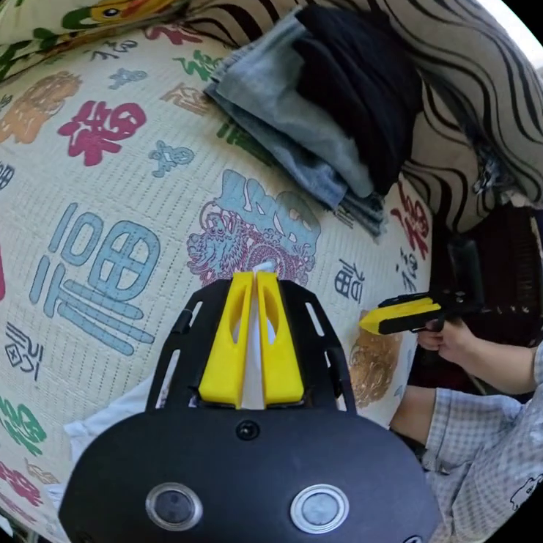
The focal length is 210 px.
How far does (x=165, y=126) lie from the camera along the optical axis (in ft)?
0.779

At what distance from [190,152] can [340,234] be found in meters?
0.278

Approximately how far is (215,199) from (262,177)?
0.288 ft

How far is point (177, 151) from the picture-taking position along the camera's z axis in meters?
0.242

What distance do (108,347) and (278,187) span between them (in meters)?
0.321

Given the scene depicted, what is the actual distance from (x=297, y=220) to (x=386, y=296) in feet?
0.814

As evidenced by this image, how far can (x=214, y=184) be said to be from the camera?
0.260 m

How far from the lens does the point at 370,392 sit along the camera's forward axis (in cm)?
33.9

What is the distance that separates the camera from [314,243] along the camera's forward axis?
1.048 ft

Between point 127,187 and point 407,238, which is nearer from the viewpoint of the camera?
point 127,187

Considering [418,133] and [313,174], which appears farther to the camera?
[418,133]

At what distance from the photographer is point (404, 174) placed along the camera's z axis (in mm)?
523

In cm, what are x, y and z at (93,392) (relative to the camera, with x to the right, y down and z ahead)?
(-20.5, 14.5, 15.8)

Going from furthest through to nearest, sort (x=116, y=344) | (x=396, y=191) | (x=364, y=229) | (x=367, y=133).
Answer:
(x=396, y=191), (x=364, y=229), (x=367, y=133), (x=116, y=344)

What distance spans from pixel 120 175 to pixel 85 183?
5.1 centimetres

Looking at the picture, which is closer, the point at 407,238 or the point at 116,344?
the point at 116,344

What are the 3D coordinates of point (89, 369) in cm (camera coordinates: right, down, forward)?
(-20.7, 11.5, 16.1)

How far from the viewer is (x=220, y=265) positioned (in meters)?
0.249

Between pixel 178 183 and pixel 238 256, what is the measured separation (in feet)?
0.415

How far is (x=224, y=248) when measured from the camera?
254mm

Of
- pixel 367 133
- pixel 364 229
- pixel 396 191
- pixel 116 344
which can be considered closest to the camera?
pixel 116 344

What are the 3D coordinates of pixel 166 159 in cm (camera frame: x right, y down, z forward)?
(-14.1, -15.5, 23.4)

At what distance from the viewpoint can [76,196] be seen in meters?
0.174
